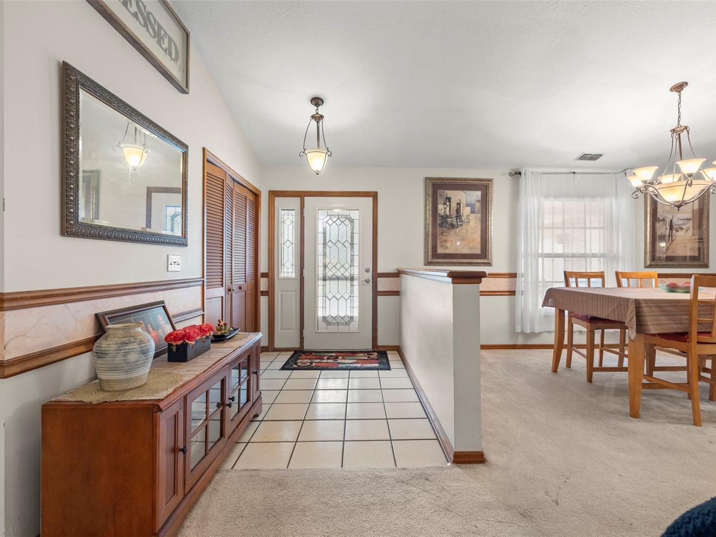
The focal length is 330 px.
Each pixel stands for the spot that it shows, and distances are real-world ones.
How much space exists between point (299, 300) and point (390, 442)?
2.57 metres

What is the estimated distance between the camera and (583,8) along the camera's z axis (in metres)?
2.17

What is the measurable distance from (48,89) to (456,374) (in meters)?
2.25

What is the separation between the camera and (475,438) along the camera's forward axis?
1793 millimetres

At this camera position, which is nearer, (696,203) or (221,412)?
(221,412)

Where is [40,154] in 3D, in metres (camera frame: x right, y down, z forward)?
(-1.22, -0.44, 1.31)

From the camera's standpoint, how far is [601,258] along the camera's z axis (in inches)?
165

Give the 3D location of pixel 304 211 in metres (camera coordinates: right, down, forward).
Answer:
(-0.69, -0.74, 4.28)

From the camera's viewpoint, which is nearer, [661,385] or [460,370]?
[460,370]

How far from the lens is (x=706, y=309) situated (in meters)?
2.18

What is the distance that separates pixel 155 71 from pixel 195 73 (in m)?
0.61

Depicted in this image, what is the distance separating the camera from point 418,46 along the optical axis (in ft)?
8.28

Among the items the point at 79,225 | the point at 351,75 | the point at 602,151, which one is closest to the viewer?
the point at 79,225

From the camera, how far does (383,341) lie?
4.29 m

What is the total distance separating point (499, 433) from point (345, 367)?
1.82 metres

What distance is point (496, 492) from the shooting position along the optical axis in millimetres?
1551

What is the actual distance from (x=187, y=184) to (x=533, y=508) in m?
2.84

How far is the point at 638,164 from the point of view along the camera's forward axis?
406 cm

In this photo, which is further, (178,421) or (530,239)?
(530,239)

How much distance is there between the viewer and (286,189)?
14.1 ft

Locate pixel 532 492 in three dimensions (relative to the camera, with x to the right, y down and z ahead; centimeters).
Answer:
(85, 109, 155)

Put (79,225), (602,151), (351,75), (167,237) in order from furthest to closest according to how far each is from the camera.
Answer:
(602,151), (351,75), (167,237), (79,225)

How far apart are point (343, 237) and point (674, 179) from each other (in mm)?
3308
